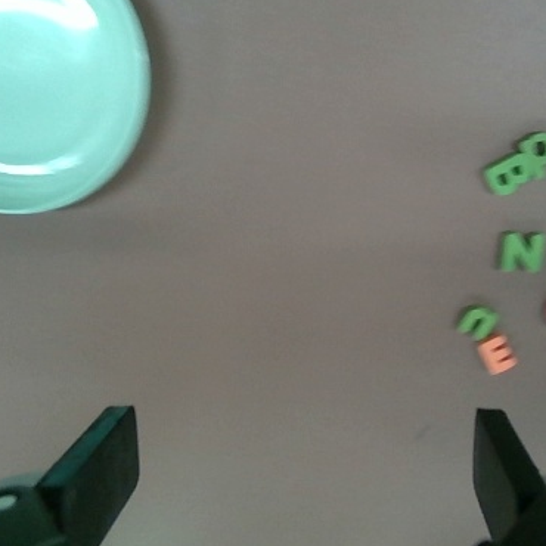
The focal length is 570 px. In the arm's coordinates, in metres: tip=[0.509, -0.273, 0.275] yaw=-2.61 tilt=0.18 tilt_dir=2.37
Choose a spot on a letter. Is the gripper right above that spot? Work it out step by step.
Letter: pixel (518, 248)
Where the gripper would land: (308, 212)
Error right in the image ≈ 0.160 m
Error up in the image ≈ -0.032 m
Image right, in the arm's axes = (cos(yaw), sin(yaw)) = (cos(-2.61), sin(-2.61)) = (-0.862, -0.507)
Image up, in the arm's axes = (-sin(yaw), cos(yaw)) = (0.507, -0.862)
Move = error right * image right + error up * image up = 0.160 * (-0.862, -0.507) + (-0.032) * (0.507, -0.862) = (-0.154, -0.054) m
New position = tip + move = (0.509, -0.273) + (-0.154, -0.054) = (0.355, -0.327) m
Distance to move = sqrt((-0.154)^2 + (-0.054)^2) = 0.163 m
Lined up (within 0.02 m)? 0.163 >= 0.02, so no
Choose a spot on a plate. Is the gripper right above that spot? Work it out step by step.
Plate: pixel (6, 59)
Where the gripper would land: (308, 212)
Error right in the image ≈ -0.202 m
Error up in the image ≈ 0.116 m
Image right, in the arm's axes = (cos(yaw), sin(yaw)) = (cos(-2.61), sin(-2.61)) = (-0.862, -0.507)
Image up, in the arm's axes = (-sin(yaw), cos(yaw)) = (0.507, -0.862)
Move = error right * image right + error up * image up = -0.202 * (-0.862, -0.507) + 0.116 * (0.507, -0.862) = (0.233, 0.002) m
New position = tip + move = (0.509, -0.273) + (0.233, 0.002) = (0.742, -0.271) m
Distance to move = sqrt(0.233^2 + 0.002^2) = 0.233 m
Lined up (within 0.02 m)? 0.233 >= 0.02, so no
